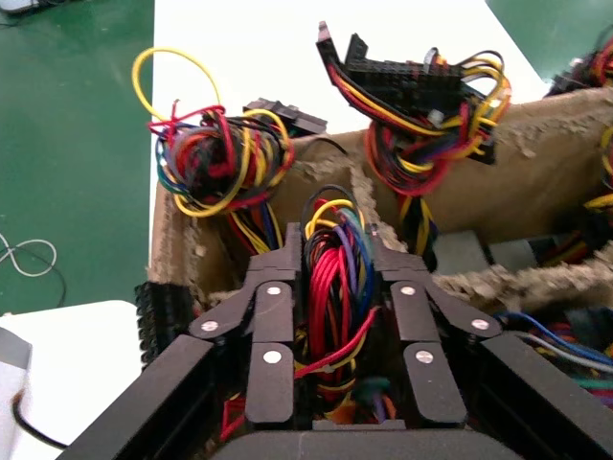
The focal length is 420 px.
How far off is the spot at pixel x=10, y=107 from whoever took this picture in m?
1.72 metres
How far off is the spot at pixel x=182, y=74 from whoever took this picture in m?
0.70 metres
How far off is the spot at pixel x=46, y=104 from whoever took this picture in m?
1.72 metres
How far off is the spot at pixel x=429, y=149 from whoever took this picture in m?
0.23 metres
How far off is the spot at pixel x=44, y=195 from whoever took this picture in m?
1.46 metres
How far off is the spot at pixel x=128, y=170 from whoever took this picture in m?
1.50 metres
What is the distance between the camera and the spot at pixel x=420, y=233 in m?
0.30 metres
